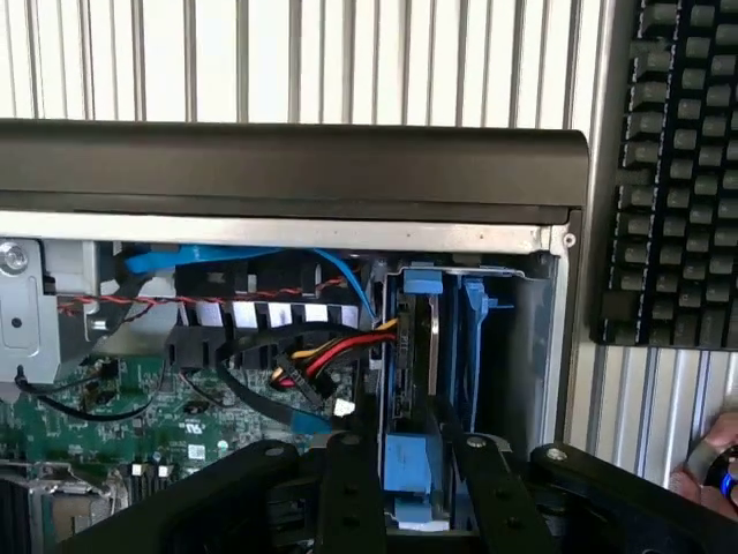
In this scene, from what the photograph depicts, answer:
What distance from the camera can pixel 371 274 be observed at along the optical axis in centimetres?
24.3

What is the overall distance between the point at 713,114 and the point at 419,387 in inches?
10.89

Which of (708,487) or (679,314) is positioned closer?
(679,314)

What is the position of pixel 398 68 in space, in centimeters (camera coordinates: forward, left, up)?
(34.0, -2.2, 16.0)

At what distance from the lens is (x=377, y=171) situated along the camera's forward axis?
173mm

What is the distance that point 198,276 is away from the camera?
0.254 metres

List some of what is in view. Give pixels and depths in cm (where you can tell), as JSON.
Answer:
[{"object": "blue data cable", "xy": [230, 255]}, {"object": "black keyboard", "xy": [680, 173], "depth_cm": 29.9}, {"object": "disk", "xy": [416, 382], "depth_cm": 20.4}]

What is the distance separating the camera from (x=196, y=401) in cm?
35.2

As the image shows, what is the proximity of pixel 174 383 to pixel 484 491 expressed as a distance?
32.1 centimetres

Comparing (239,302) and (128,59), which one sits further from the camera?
(128,59)

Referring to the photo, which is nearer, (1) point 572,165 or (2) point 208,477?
(2) point 208,477

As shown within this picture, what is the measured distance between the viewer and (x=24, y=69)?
0.346 metres

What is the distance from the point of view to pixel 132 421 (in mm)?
357

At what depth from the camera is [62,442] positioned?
0.362 metres

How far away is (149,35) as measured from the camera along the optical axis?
1.119 ft

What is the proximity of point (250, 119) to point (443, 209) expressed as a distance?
0.232 meters

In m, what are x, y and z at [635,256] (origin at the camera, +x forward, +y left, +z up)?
(0.307, -0.182, 0.017)

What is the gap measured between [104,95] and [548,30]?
34.0cm
